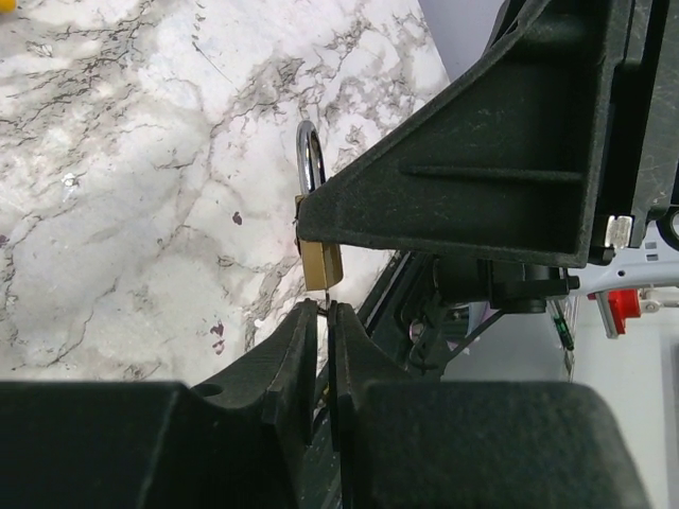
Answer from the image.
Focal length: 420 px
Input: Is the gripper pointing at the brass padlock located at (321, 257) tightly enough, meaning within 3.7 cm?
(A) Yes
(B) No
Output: A
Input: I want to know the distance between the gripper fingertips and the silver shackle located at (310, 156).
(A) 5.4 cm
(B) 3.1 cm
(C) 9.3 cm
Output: A
